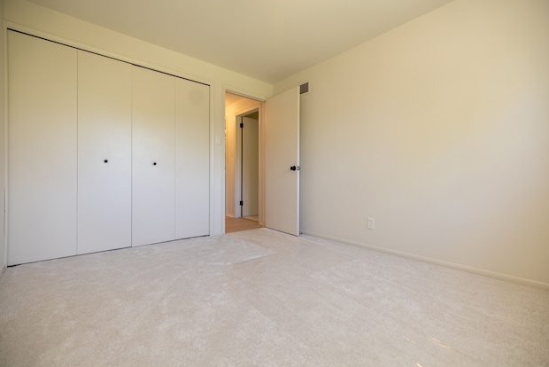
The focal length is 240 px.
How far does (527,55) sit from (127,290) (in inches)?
132

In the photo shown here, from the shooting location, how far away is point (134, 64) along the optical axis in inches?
106

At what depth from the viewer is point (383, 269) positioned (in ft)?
6.87

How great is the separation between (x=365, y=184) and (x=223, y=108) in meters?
2.14

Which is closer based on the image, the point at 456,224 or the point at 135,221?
the point at 456,224

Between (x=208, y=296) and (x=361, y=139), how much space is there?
2253 mm

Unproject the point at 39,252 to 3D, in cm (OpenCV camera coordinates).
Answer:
(-215, 63, 221)

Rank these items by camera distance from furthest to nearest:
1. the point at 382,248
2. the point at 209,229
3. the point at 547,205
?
the point at 209,229 → the point at 382,248 → the point at 547,205

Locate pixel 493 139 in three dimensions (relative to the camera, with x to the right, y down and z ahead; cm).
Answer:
(175, -35, 188)

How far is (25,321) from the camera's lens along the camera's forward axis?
1.29 meters

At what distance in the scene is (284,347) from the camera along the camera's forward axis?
3.64 ft

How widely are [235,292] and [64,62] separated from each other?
8.69ft

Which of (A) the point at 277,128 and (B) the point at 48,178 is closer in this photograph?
(B) the point at 48,178

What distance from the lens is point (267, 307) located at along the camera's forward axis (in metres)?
1.46

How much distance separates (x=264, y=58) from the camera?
3081 millimetres

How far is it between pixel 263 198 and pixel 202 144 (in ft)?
4.72

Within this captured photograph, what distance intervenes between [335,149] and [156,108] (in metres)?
2.24

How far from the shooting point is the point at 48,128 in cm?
223

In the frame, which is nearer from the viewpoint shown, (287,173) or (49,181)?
(49,181)

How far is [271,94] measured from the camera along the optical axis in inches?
156

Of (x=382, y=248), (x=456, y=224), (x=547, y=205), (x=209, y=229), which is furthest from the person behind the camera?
(x=209, y=229)

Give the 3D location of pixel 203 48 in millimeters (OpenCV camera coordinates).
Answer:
(-853, -1621, 2873)

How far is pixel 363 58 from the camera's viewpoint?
2723 mm
